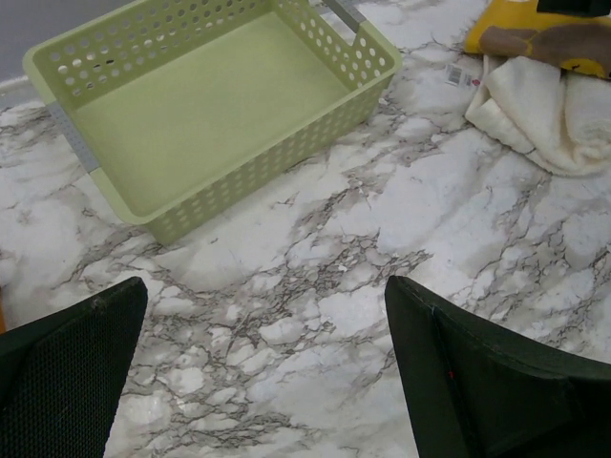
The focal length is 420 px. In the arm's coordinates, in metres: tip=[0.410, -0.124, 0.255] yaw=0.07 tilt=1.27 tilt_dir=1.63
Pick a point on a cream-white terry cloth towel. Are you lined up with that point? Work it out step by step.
Cream-white terry cloth towel: pixel (556, 114)
Where the gripper would land if it went straight down: (263, 356)
Offset right in the image ≈ 0.298 m
Offset up in the image ≈ 0.236 m
Image right, in the arm's axes = (cos(yaw), sin(yaw)) = (cos(0.07), sin(0.07)) = (0.998, 0.070)
Image up, in the arm's axes = (-sin(yaw), cos(yaw)) = (-0.070, 0.998)
Move = offset right * image right + offset up * image up = 0.298 * (0.998, 0.070) + 0.236 * (-0.070, 0.998) = (0.281, 0.256) m
Target = tip + move = (0.410, -0.124) + (0.281, 0.256) = (0.691, 0.132) m
Length of the move = sqrt(0.281^2 + 0.256^2) = 0.380 m
Lined up (within 0.02 m)? 0.380 >= 0.02, so no
